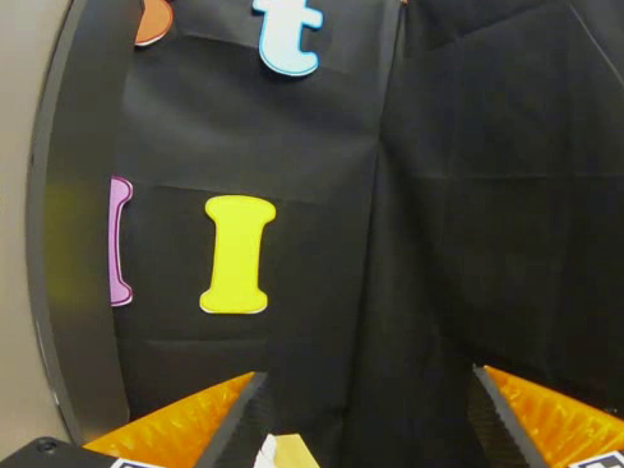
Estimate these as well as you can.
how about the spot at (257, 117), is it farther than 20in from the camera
yes
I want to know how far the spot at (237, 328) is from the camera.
Looks like 891mm.
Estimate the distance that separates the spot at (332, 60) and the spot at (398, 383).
The distance is about 903mm.
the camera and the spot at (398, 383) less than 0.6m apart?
no
